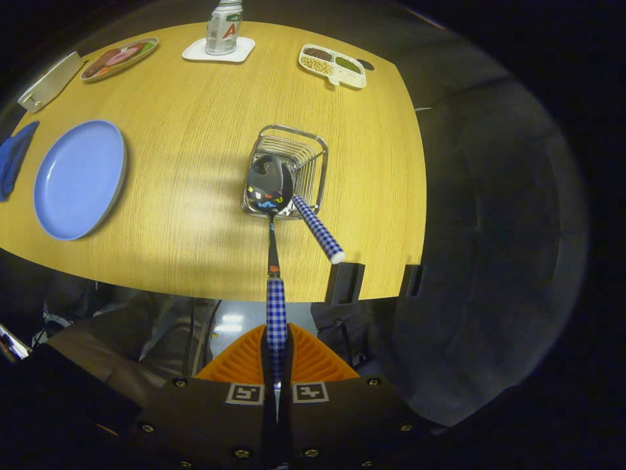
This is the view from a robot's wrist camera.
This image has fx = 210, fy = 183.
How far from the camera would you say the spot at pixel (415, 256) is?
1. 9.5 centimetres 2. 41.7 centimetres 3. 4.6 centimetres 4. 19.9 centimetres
2
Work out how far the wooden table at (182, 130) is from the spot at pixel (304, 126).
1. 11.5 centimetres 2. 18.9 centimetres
2
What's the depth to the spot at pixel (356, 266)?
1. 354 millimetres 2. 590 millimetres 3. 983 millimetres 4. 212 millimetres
1
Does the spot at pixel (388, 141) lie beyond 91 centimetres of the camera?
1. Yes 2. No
2
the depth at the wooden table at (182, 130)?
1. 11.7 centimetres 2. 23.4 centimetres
2
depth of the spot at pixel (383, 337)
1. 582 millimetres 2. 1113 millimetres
1
